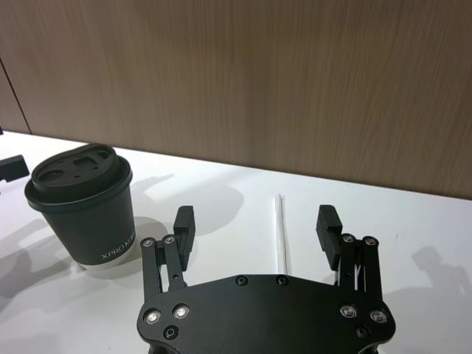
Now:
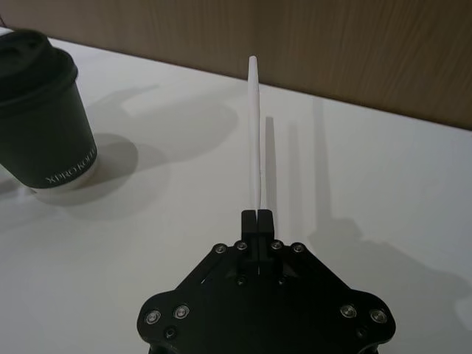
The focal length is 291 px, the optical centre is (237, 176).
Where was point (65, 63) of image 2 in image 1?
[125, 166]
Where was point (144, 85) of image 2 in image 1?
[161, 174]
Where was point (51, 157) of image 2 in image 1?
[108, 237]
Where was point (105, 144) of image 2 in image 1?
[138, 225]
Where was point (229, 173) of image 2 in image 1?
[244, 241]
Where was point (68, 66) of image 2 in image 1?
[127, 169]
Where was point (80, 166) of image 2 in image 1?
[126, 243]
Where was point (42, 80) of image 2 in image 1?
[111, 180]
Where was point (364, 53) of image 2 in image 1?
[334, 143]
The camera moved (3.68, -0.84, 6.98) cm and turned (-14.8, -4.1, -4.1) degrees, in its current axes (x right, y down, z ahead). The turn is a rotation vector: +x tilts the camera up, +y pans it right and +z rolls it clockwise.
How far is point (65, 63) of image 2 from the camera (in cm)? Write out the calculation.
Same point in image 1: (125, 166)
Lens distortion: small
With the camera's turn undone = (125, 166) rotated by (14.8, 4.1, 4.1) degrees = (148, 82)
Disparity in x = 148 - 65 = 83 px
Pixels from centre = 148 - 237 = -89 px
Depth = (focal length * move right - pixels from centre * move ahead) / disparity = (291 * 3.68 - (-89) * 6.98) / 83 = (1070.88 - (-621.22)) / 83 = 1692.1 / 83 = 20.4 cm
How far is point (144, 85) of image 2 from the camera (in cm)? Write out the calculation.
Same point in image 1: (161, 174)
Lens distortion: small
With the camera's turn undone = (161, 174) rotated by (14.8, 4.1, 4.1) degrees = (184, 93)
Disparity in x = 184 - 144 = 40 px
Pixels from centre = 184 - 237 = -53 px
Depth = (focal length * move right - pixels from centre * move ahead) / disparity = (291 * 3.68 - (-53) * 6.98) / 40 = (1070.88 - (-369.94)) / 40 = 1440.82 / 40 = 36.0 cm
